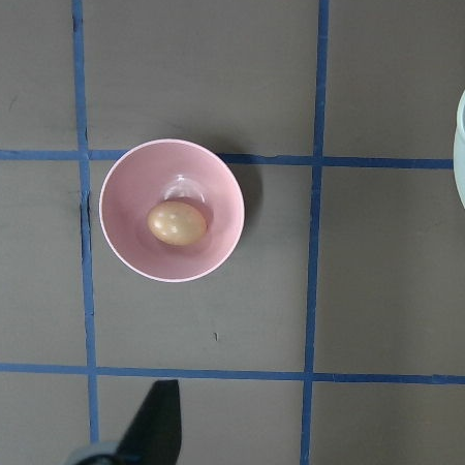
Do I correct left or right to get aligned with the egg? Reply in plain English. Left, judging by the image.
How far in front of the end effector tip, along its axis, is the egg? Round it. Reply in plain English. About 31 cm along the axis.
